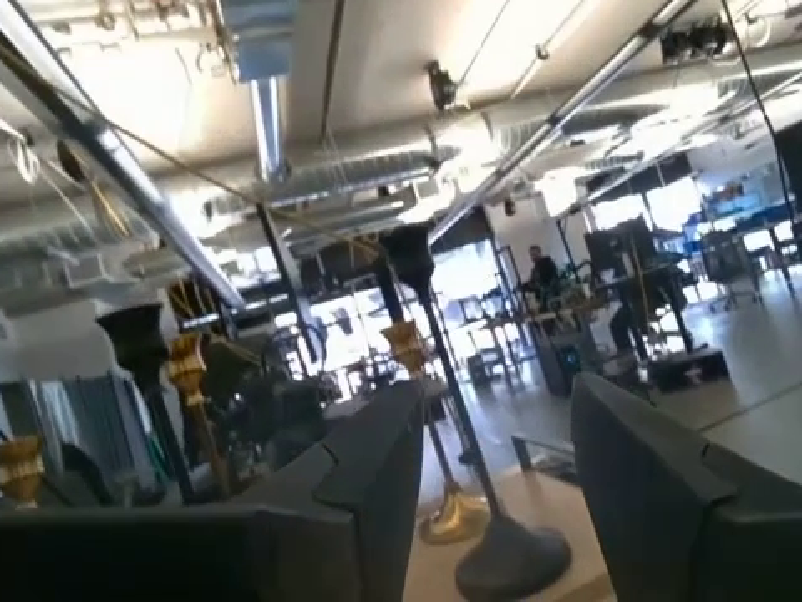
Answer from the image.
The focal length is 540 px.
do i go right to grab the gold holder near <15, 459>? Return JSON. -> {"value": false}
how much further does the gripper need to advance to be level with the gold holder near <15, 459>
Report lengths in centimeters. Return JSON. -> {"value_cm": 18.9}
